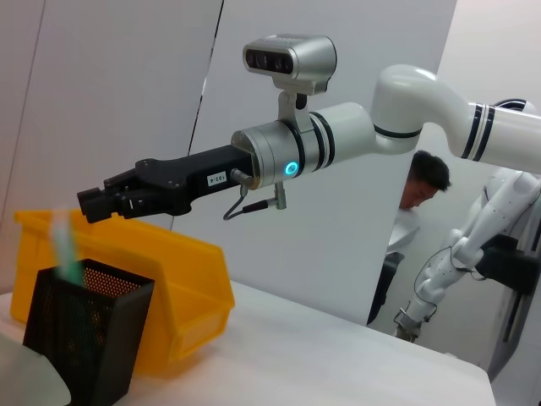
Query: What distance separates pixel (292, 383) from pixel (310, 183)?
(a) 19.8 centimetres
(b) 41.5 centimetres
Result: (b)
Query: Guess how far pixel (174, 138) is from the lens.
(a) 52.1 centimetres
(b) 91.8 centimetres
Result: (b)
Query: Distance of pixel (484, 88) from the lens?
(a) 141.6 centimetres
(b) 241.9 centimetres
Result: (b)
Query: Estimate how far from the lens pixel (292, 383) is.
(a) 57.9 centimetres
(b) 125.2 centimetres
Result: (a)
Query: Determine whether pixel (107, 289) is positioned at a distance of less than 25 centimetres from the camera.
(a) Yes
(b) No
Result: (b)
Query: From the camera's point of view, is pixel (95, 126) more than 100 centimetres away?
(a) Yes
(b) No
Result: (b)
